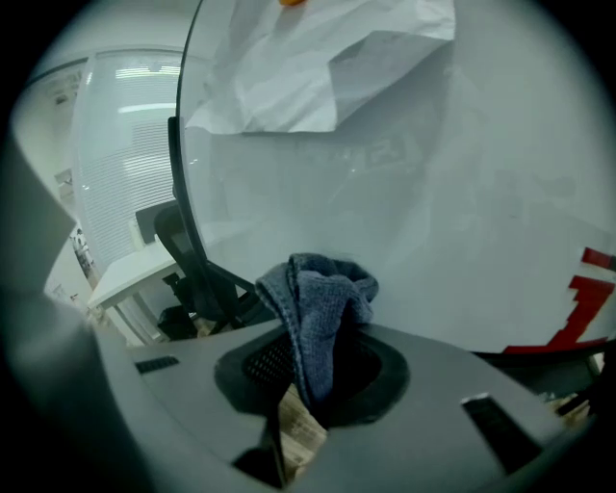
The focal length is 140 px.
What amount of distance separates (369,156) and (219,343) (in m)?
0.125

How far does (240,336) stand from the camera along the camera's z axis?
6.7 cm

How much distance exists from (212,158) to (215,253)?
0.533ft

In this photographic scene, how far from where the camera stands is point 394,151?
0.203ft

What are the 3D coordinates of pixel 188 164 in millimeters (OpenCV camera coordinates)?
(-196, -128, 170)

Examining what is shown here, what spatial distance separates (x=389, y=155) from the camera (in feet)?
0.210

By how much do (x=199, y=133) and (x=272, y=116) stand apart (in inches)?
5.93

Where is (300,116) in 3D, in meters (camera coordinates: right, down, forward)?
(-0.006, -0.065, 0.059)

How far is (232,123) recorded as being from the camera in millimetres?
85

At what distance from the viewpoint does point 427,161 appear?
0.182 feet

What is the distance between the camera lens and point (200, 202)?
18.9 cm

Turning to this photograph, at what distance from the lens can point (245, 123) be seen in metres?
0.080

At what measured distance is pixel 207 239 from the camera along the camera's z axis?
22.7 centimetres

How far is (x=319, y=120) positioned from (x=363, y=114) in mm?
28

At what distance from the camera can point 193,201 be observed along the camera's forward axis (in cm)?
20.3

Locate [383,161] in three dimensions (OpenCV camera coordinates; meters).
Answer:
(0.038, -0.045, 0.067)
